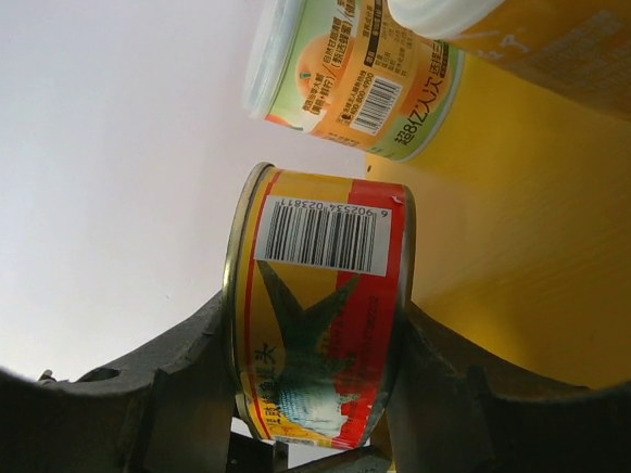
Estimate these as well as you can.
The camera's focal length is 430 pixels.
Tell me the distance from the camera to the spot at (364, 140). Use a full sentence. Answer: The camera sees the spot at (364, 140) at a depth of 21.2 centimetres.
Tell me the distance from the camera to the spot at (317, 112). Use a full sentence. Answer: The camera sees the spot at (317, 112) at a depth of 19.5 centimetres.
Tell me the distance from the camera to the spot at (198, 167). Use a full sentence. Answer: The camera sees the spot at (198, 167) at a depth of 61.5 centimetres.
